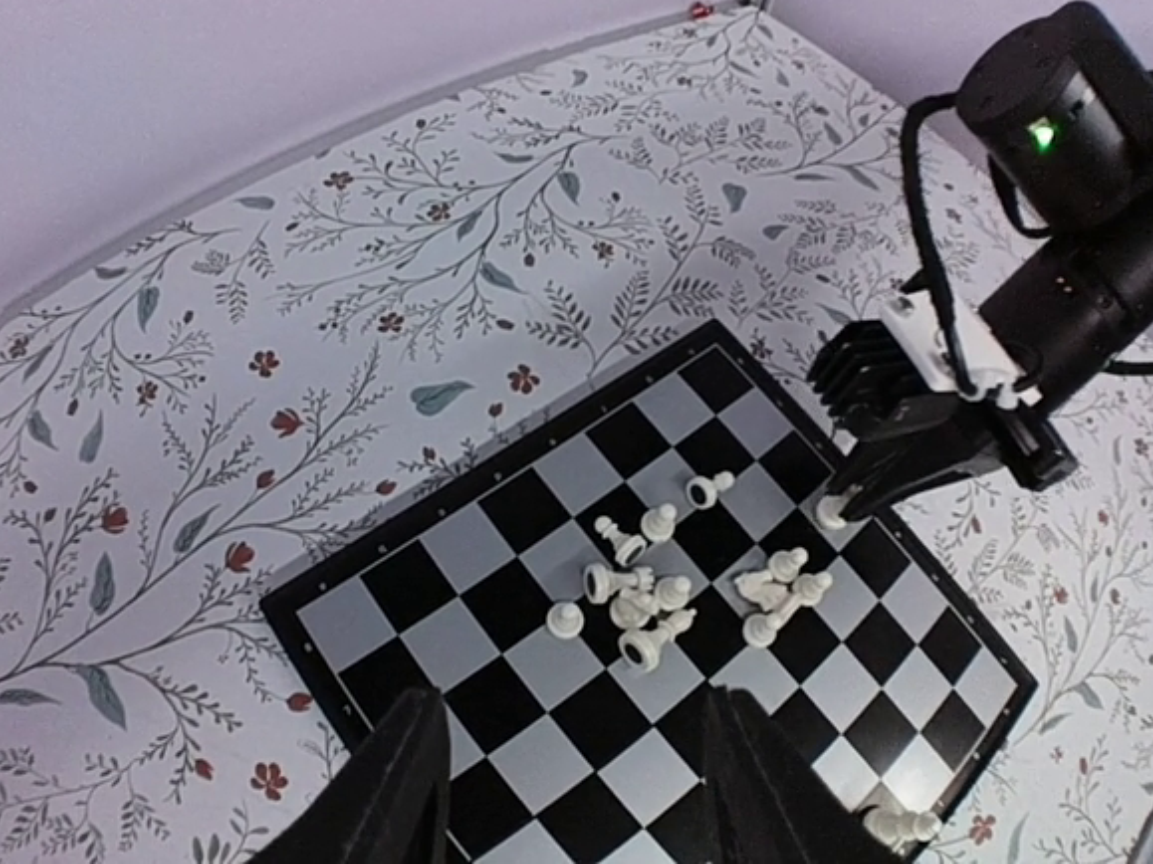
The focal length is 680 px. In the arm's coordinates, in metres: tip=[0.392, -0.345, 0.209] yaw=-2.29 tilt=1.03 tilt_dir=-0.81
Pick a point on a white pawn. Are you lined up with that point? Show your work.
White pawn: pixel (642, 646)
Where the gripper would land if lowered vertically: (509, 748)
Gap right in the picture ≈ 0.052 m
Gap up in the picture ≈ 0.043 m
Picture right, in the arm's axes = (cos(yaw), sin(yaw)) = (cos(-2.29), sin(-2.29)) = (-0.659, -0.752)
Picture up, in the arm's axes = (-sin(yaw), cos(yaw)) = (0.752, -0.659)
Move = gap right × picture right + gap up × picture up = 0.052 × (-0.659, -0.752) + 0.043 × (0.752, -0.659) = (-0.002, -0.067) m
Target = tip + move = (0.392, -0.345) + (-0.002, -0.067) = (0.390, -0.412) m
Distance to move = √((-0.002)² + (-0.067)²) = 0.067 m
Lined up (within 0.02 m)? 0.067 ≥ 0.02, so no
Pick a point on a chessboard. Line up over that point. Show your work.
Chessboard: pixel (889, 683)
Where the gripper would land if lowered vertically: (509, 748)
Gap right in the picture ≈ 0.179 m
Gap up in the picture ≈ 0.021 m
Picture right, in the arm's axes = (cos(yaw), sin(yaw)) = (cos(-2.29), sin(-2.29)) = (-0.659, -0.752)
Picture up, in the arm's axes = (-sin(yaw), cos(yaw)) = (0.752, -0.659)
Move = gap right × picture right + gap up × picture up = 0.179 × (-0.659, -0.752) + 0.021 × (0.752, -0.659) = (-0.102, -0.148) m
Target = tip + move = (0.392, -0.345) + (-0.102, -0.148) = (0.290, -0.493) m
Distance to move = √((-0.102)² + (-0.148)²) = 0.180 m
Lined up already (within 0.02 m)? 0.180 ≥ 0.02, so no
